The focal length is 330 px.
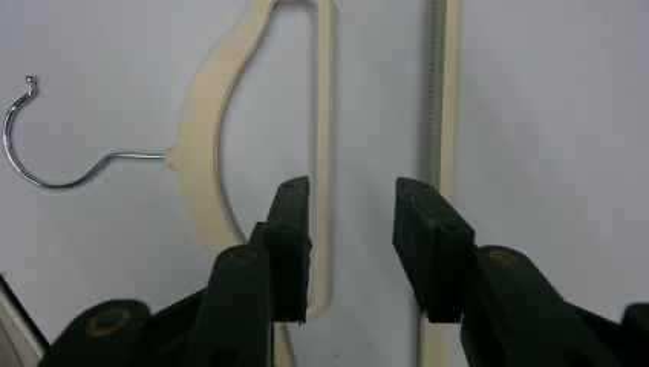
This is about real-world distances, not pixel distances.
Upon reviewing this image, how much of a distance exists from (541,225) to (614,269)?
44 mm

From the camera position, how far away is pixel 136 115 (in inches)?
6.16

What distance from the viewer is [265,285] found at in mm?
64

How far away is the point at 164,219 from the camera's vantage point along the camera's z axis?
0.16 m

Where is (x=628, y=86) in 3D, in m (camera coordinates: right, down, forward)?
(0.147, -0.047, 0.160)

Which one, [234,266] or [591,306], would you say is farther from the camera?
[591,306]

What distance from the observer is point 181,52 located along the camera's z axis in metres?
0.15

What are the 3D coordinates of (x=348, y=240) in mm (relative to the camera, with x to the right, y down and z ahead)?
(12, 28, 162)

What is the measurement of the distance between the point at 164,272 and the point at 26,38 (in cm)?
12.6

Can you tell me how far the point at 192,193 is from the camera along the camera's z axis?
15.9 centimetres

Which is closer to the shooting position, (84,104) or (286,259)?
(286,259)

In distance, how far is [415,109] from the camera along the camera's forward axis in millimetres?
159

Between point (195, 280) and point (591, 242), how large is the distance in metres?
0.20

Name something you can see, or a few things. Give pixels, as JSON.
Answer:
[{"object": "hanger", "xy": [202, 144]}]

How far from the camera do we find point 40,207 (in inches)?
6.25

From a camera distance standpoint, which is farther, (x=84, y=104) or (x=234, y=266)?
(x=84, y=104)

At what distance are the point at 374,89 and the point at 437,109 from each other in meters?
0.03

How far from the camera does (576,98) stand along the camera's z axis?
160 millimetres
